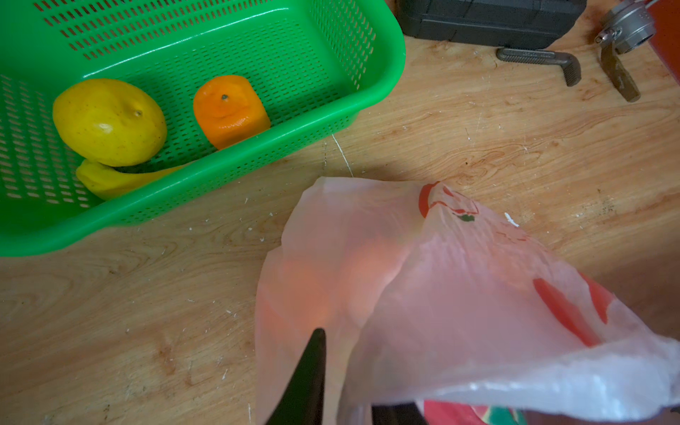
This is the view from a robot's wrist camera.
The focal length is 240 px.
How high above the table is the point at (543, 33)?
around 3.5 cm

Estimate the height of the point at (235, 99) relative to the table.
around 5.4 cm

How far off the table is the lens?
around 27.3 cm

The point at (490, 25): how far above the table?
around 3.8 cm

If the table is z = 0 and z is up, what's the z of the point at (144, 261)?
around 0.0 cm

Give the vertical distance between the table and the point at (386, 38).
around 9.1 cm

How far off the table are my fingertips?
around 16.9 cm

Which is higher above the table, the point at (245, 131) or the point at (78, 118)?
the point at (78, 118)

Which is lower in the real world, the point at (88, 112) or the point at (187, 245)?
the point at (187, 245)

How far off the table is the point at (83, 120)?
around 7.7 cm

